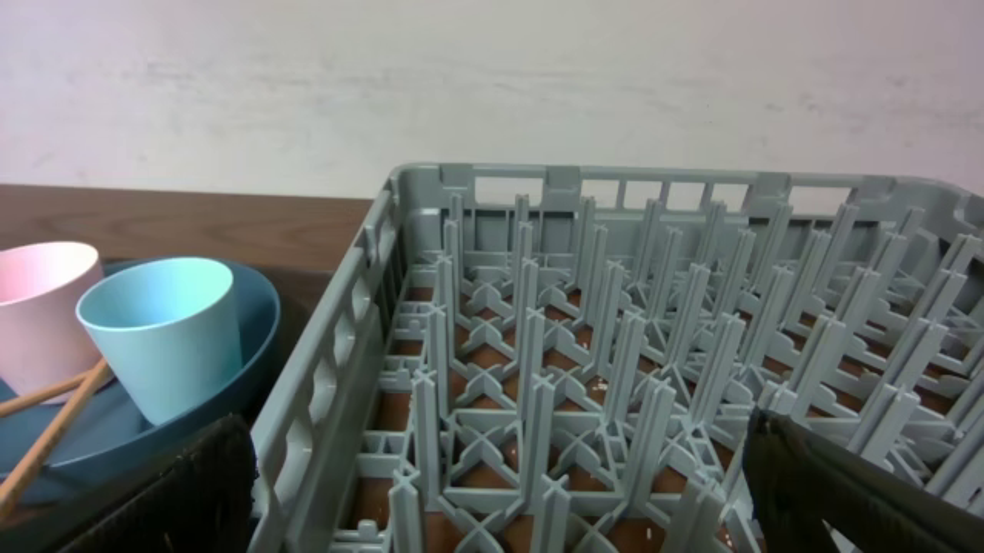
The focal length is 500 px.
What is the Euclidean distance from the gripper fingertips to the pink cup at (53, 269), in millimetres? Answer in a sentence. The Euclidean distance from the gripper fingertips to the pink cup at (53, 269) is 348 mm.
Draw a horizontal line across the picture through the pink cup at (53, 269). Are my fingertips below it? Yes.
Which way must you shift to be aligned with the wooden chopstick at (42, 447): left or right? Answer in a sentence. Relative to the gripper, the wooden chopstick at (42, 447) is on the left.
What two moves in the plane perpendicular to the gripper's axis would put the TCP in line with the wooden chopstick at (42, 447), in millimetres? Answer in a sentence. To line the gripper up with the wooden chopstick at (42, 447) in its own frame, it should move 201 mm to the left and 93 mm down.
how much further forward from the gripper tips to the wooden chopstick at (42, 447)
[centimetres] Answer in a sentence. Along the gripper's pointing direction, the wooden chopstick at (42, 447) lies ahead of the fingertips by 9.7 cm.
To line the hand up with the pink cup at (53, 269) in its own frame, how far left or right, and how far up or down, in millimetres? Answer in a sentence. The in-plane displacement from the gripper axis to the pink cup at (53, 269) amounts to 273 mm to the left and 54 mm down.
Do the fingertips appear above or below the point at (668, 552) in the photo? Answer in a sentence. In the photo, the fingertips are above the point at (668, 552).
